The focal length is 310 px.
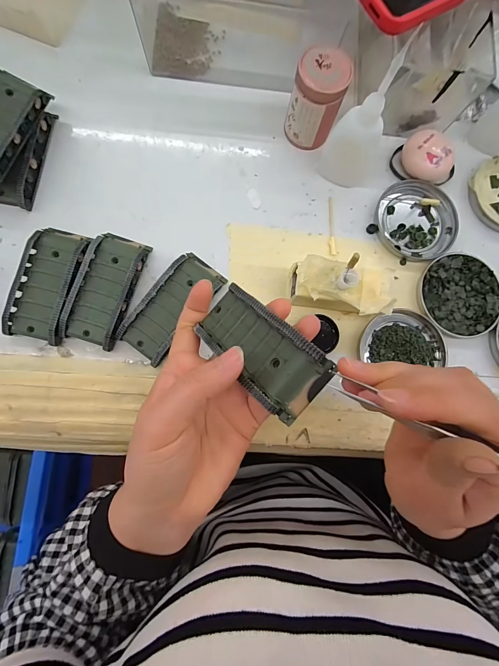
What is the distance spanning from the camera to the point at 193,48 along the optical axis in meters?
0.31

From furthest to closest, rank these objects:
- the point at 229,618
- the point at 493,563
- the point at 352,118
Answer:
the point at 352,118
the point at 493,563
the point at 229,618

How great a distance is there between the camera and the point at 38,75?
0.30 metres

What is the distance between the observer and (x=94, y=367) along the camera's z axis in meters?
0.26

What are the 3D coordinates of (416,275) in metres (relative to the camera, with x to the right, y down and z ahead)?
(0.160, -0.055, 0.300)

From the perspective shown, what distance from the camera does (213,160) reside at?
301 mm

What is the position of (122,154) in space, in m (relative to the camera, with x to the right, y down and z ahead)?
(-0.119, -0.167, 0.293)

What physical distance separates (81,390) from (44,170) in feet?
0.67

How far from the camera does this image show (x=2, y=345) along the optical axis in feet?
0.86

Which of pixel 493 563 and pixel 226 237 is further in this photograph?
pixel 226 237

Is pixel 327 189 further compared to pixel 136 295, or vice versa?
pixel 327 189

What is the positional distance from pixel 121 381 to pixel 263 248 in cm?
17.2

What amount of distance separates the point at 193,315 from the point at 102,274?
10.1cm

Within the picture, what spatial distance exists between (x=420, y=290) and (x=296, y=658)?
11.12 inches

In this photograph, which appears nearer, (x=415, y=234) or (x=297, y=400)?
(x=297, y=400)

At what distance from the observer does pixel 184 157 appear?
0.30m

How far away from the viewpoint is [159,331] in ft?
0.87

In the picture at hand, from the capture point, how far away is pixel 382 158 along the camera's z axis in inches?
12.37

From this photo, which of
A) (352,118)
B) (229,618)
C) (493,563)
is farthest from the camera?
(352,118)

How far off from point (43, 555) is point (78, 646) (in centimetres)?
6.5

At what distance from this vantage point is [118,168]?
0.956ft

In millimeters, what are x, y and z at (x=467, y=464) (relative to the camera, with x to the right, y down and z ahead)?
(83, 50, 120)

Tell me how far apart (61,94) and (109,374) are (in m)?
0.27
